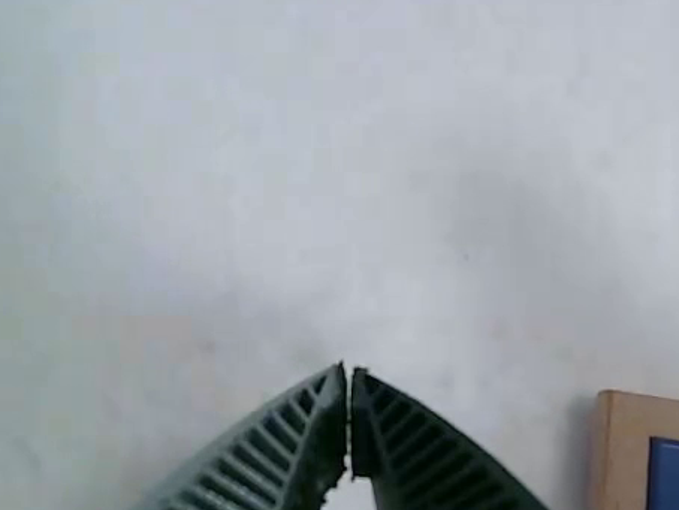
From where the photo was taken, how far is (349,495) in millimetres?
150

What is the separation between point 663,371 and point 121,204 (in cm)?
13.4

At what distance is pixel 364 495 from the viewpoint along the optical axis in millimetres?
150

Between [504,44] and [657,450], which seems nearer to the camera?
[657,450]

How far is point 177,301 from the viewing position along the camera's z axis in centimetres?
15.8

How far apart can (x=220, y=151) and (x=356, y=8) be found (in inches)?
2.02

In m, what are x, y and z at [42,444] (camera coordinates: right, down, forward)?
(-0.065, 0.041, 0.151)

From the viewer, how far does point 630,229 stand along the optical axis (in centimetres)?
16.7

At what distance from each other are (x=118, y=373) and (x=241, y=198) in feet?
0.159

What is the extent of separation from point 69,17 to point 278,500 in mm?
130

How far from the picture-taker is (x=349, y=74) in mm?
171

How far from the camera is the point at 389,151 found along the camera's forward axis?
0.551ft

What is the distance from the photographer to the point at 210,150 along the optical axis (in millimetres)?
165

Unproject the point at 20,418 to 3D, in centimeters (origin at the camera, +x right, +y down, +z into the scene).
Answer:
(-7.0, 3.6, 15.2)

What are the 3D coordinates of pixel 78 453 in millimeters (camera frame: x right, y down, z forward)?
(-57, 43, 151)

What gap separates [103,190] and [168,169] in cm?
1.5

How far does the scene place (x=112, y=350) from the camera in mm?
156

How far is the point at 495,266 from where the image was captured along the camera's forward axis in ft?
0.535

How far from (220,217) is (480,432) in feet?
0.258
